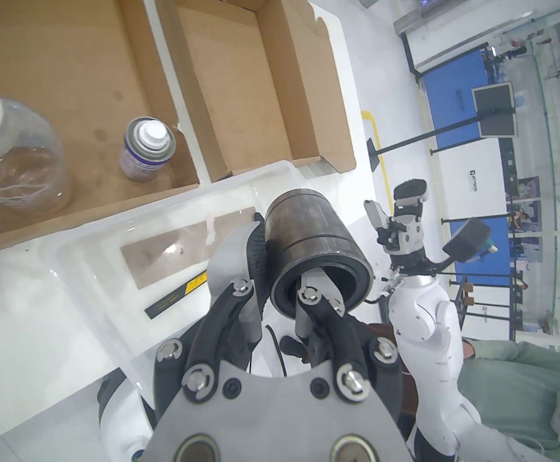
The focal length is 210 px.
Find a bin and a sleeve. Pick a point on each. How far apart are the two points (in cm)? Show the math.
Bin: pixel (152, 205), depth: about 19.6 cm
Sleeve: pixel (309, 236), depth: about 11.3 cm
Difference across the image: about 14.0 cm
Depth difference = 19.6 - 11.3 = 8.3 cm
Straight-line distance = sqrt(difference across the image^2 + depth difference^2) = sqrt(14.0^2 + 8.3^2) = 16.3 cm
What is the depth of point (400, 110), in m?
3.03
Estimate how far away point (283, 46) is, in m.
0.38
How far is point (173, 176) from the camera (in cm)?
29.5
